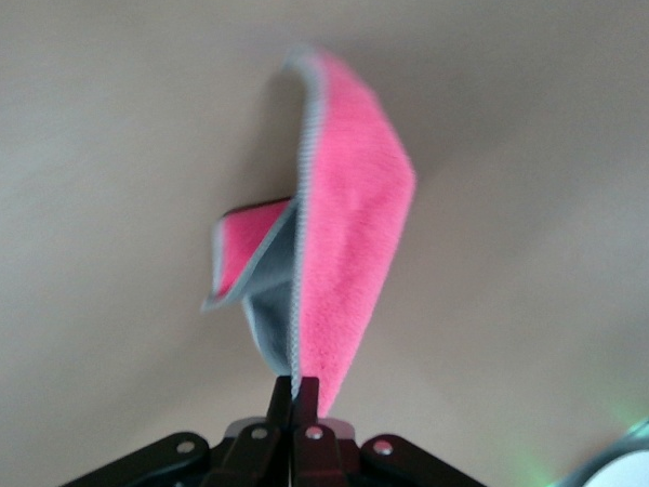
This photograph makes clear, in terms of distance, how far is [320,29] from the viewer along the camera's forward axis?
265 millimetres

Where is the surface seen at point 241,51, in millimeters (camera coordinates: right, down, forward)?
(-51, -118, 259)

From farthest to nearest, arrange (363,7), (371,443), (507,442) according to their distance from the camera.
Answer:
1. (507,442)
2. (363,7)
3. (371,443)

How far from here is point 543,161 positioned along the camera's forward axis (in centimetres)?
33.5

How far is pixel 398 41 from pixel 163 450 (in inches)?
10.58

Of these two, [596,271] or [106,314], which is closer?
[106,314]

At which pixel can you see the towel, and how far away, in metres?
(352, 237), 0.199 metres

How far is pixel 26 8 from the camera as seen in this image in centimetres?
22.8

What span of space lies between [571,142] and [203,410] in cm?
37.3

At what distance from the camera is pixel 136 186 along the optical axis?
0.273 meters

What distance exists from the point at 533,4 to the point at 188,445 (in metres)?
0.336

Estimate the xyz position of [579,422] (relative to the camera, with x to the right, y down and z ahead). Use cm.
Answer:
(29.4, 20.7, 47.3)

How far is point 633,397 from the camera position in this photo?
18.90 inches

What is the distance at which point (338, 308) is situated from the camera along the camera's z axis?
0.178 meters

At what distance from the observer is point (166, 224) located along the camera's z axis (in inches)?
11.28

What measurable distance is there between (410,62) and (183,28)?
14.6 cm

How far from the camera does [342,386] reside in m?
0.373

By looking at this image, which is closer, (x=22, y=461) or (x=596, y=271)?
(x=22, y=461)
